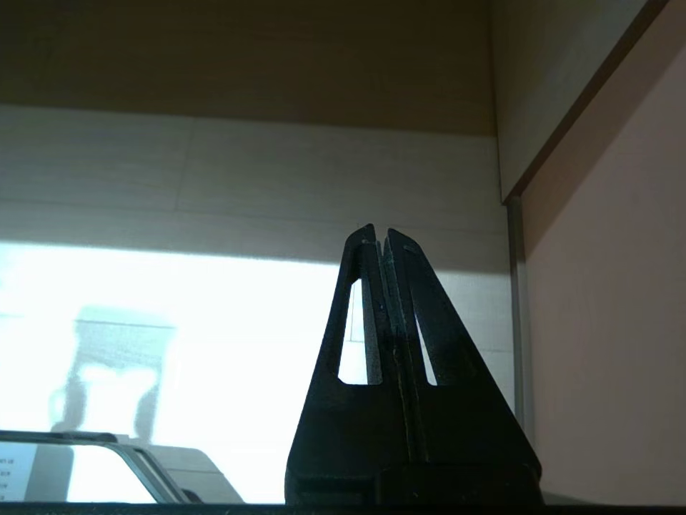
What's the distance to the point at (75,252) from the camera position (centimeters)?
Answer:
74.7 cm.
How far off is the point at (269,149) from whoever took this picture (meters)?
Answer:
0.817 m.
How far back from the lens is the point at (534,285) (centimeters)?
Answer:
66.8 cm.
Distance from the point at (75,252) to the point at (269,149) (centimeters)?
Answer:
35.8 cm.
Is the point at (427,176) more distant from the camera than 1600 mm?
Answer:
No.
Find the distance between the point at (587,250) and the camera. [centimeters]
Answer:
52.7 cm.
